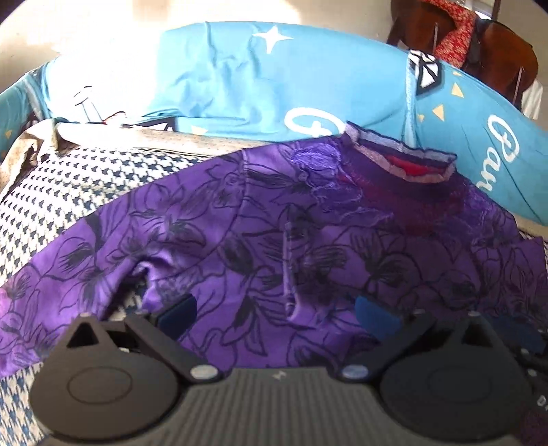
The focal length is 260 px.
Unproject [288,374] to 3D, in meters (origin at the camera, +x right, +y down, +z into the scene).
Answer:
(0.002, 0.037, 0.061)

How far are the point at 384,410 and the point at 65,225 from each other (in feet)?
1.10

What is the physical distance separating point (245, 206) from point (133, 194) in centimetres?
12.1

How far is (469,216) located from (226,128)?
344mm

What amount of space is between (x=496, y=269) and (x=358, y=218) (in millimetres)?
188

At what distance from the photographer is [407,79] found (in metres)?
0.25

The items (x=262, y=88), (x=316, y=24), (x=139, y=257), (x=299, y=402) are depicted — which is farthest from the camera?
(x=316, y=24)

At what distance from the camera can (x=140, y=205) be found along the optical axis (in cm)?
23.7

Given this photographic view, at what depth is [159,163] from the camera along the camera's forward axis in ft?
0.96

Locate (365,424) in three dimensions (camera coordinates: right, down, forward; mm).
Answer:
(19, 41, 42)

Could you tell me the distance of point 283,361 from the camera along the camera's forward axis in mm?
169

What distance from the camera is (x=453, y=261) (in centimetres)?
22.2

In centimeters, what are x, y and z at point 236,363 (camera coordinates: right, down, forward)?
(-3.0, 8.9, 16.2)

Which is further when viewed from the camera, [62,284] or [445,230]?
[445,230]

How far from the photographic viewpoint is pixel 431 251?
223 mm

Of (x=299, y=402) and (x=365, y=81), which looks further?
(x=365, y=81)

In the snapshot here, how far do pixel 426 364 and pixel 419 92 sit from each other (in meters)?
0.32

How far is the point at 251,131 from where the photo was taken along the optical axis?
313 millimetres

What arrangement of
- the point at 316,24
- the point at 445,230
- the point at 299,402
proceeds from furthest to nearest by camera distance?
the point at 316,24 → the point at 445,230 → the point at 299,402

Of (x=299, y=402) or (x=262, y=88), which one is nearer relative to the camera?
(x=299, y=402)

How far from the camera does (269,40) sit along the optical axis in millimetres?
252

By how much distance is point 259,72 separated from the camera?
0.898ft

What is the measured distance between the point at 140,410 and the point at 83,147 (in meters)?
0.45
